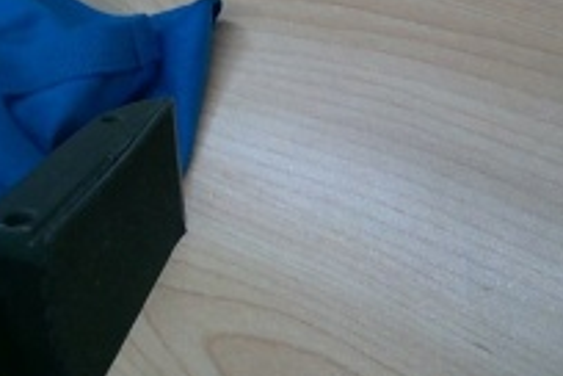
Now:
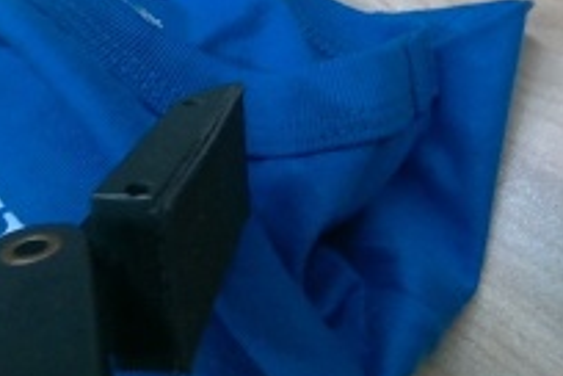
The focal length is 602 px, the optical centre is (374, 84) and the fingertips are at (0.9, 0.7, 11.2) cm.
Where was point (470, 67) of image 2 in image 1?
[177, 39]
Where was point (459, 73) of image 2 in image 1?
[171, 43]
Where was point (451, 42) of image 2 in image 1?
[167, 26]
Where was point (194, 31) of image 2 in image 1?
out of view
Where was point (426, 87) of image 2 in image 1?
[147, 51]
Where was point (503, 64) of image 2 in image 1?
[195, 35]
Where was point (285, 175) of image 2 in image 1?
[37, 103]
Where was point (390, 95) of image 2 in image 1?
[111, 49]
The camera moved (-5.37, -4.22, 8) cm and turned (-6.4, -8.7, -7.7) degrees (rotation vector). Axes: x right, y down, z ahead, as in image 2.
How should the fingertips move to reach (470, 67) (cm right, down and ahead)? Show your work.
In image 1: (177, 39)
Lens distortion: small
Corrected for the turn = (177, 39) rotated by (6.4, 8.7, 7.7) degrees = (284, -46)
Disparity in x = 284 − 470 = -186 px
Pixels from centre = 284 − 374 = -90 px
Depth = (focal length × move right − pixels from centre × move ahead) / disparity = (602 × (-5.37) − (-90) × 8) / (-186) = (-3232.74 − (-720)) / (-186) = -2512.74 / (-186) = 13.5 cm
Right of the camera = (x − centre x) × depth / focal length = (470 − 374) × 13.5 / 602 = 2.2 cm
Down from the camera = (y − centre y) × depth / focal length = (67 − 84) × 13.5 / 602 = -0.4 cm
From the fingertips = (right, down, depth) − fingertips = (2.2, -0.4, 13.5) − (0.9, 0.7, 11.2) = (1.3, -1.1, 2.3) cm
Between the fingers? no
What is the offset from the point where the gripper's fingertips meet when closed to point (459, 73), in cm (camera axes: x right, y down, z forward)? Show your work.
In image 1: (171, 43)
Lens distortion: small
Corrected for the turn = (171, 43) rotated by (6.4, 8.7, 7.7) degrees = (278, -43)
Disparity in x = 278 − 459 = -181 px
Pixels from centre = 278 − 374 = -96 px
Depth = (focal length × move right − pixels from centre × move ahead) / disparity = (602 × (-5.37) − (-96) × 8) / (-181) = (-3232.74 − (-768)) / (-181) = -2464.74 / (-181) = 13.6 cm
Right of the camera = (x − centre x) × depth / focal length = (459 − 374) × 13.6 / 602 = 1.9 cm
Down from the camera = (y − centre y) × depth / focal length = (73 − 84) × 13.6 / 602 = -0.2 cm
From the fingertips = (right, down, depth) − fingertips = (1.9, -0.2, 13.6) − (0.9, 0.7, 11.2) = (1.0, -0.9, 2.4) cm
Between the fingers? no
